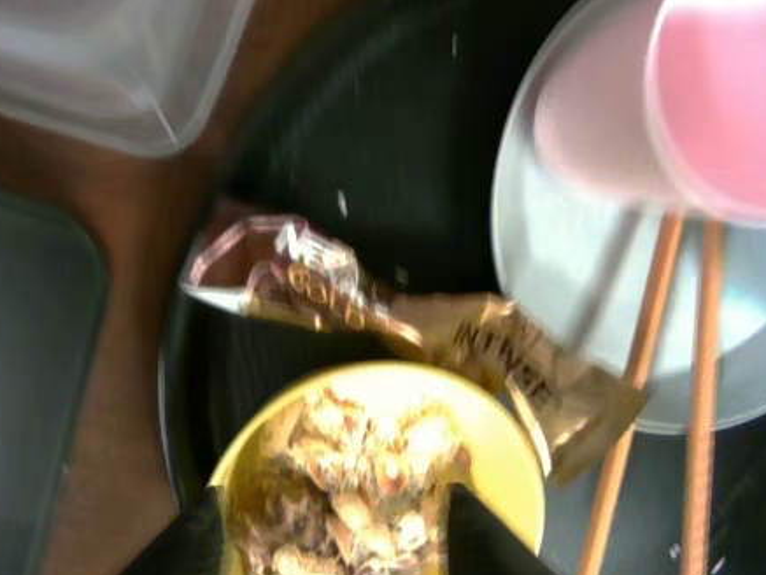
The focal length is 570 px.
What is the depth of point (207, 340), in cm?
21.7
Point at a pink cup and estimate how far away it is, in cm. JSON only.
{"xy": [717, 102], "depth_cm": 16.6}
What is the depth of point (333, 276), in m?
0.198
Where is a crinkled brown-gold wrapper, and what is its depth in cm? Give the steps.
Pixel: (270, 270)
Endpoints: (213, 228), (619, 434)
Span in the image = sqrt((619 - 213)**2 + (434 - 228)**2) = 455 px
Real span ~ 15.6 cm
Distance = focal length * real span / span in the image = 570 * 15.6 / 455 = 19.5 cm
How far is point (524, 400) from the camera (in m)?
0.196
